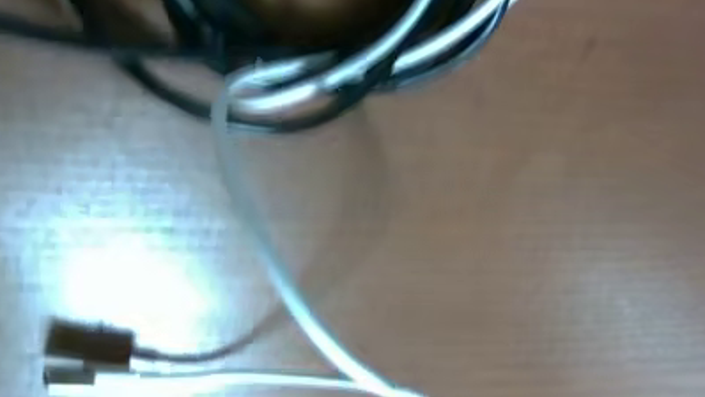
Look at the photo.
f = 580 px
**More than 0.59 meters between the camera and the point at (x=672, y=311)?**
No

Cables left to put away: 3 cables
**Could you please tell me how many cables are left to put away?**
3 cables

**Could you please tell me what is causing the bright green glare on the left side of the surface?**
The glare is white-blue, not green.

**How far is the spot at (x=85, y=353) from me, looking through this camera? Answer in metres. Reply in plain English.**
Its depth is about 0.163 meters.

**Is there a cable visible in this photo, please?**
Yes, there are cables in view.

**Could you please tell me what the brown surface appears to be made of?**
Wood or wood-look laminate

